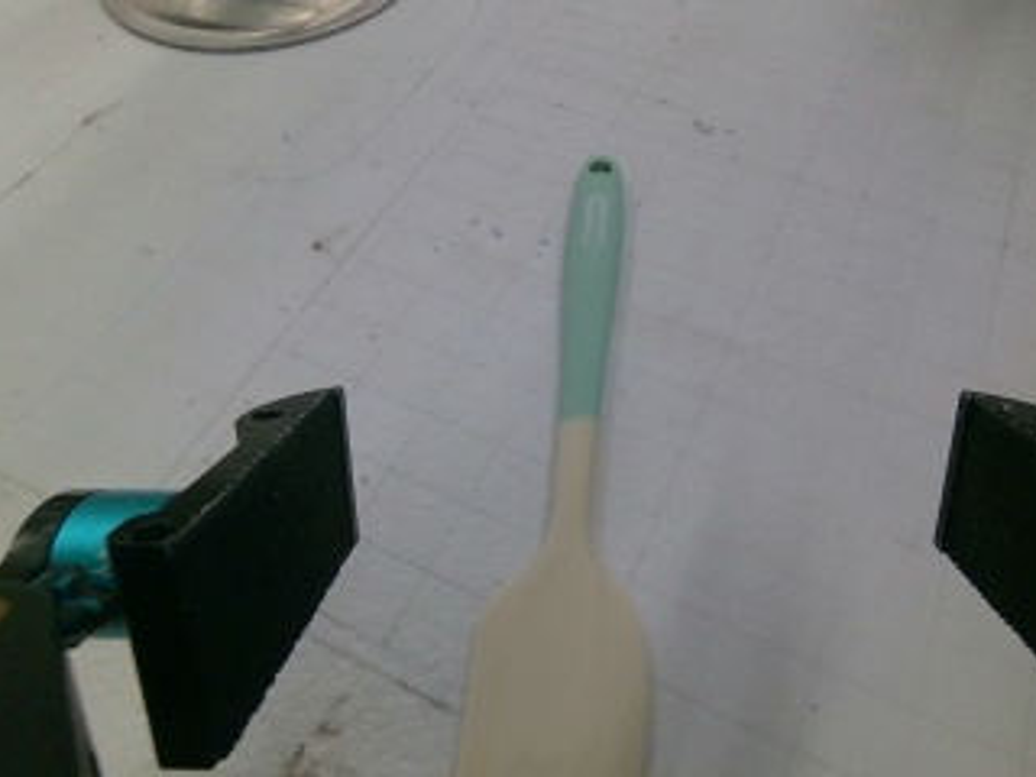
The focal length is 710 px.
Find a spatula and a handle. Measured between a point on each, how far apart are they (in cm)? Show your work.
Spatula: pixel (555, 717), depth ≈ 16.0 cm
Handle: pixel (597, 199), depth ≈ 24.6 cm
Difference across the image ≈ 14.2 cm
Depth difference = 24.6 - 16.0 = 8.6 cm
Distance = sqrt(difference across the image^2 + depth difference^2) = sqrt(14.2^2 + 8.6^2) = 16.6 cm
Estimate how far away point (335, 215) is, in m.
0.242
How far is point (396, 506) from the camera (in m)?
0.186
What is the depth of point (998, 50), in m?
0.293
